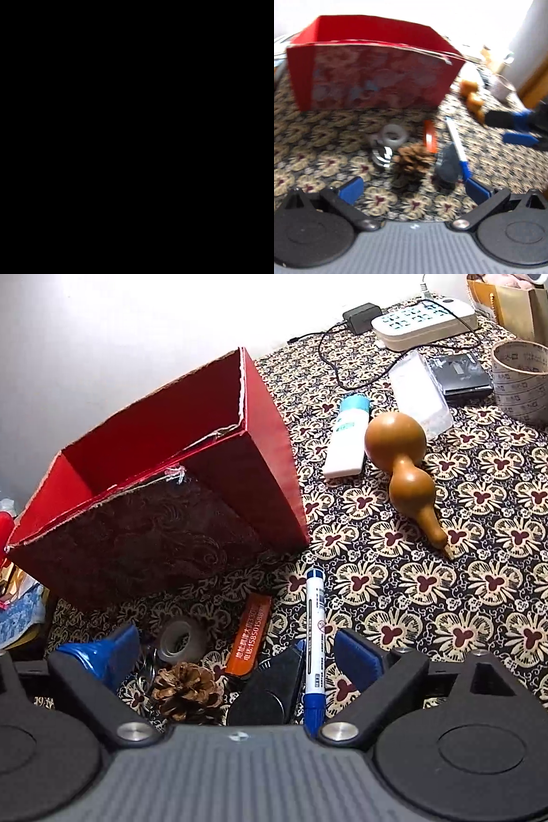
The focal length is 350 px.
the grey tape roll at [180, 639] camera distance - 302 mm
depth order the orange lighter at [250, 637] vs the pine cone at [187, 691] - farther - the orange lighter
estimated depth of the blue-capped marker at [313, 641] - 241 mm
distant one of point [375, 390], the black case at [461, 371] - point [375, 390]
Euclidean the blue-capped marker at [313, 641]–the orange lighter at [250, 637] - 53 mm
camera-to-wooden gourd at [408, 463] distance - 273 mm
